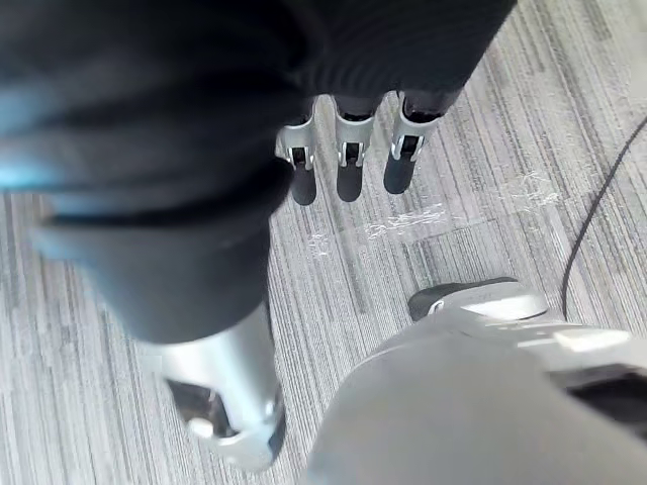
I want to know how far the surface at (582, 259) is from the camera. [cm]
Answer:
Maybe 51.5 cm.
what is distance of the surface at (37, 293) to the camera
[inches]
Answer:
The depth is 41.3 in.
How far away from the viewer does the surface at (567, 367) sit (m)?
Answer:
It's 0.168 m away.
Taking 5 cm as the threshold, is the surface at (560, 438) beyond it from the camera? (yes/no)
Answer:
Yes.
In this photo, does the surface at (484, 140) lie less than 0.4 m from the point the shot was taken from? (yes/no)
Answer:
No.
